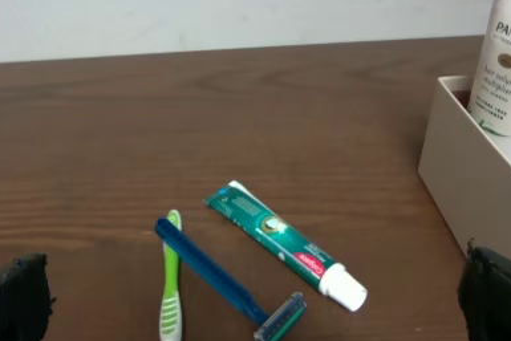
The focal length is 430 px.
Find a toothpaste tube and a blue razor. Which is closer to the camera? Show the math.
Toothpaste tube: pixel (235, 203), depth ≈ 33.1 cm
Blue razor: pixel (274, 324), depth ≈ 24.7 cm
Compare the depths: 24.7 < 33.1
Closer to the camera: blue razor
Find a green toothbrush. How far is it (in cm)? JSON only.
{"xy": [170, 307], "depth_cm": 25.6}
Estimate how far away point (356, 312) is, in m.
0.264
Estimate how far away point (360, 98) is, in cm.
48.3
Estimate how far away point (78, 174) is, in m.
0.391
